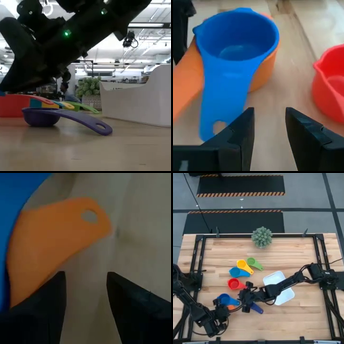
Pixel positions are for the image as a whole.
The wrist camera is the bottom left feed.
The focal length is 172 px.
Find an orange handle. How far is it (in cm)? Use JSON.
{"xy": [61, 233], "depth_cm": 9.7}
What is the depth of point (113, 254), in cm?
13.4
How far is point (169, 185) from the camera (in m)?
0.15
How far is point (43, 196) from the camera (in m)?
0.15
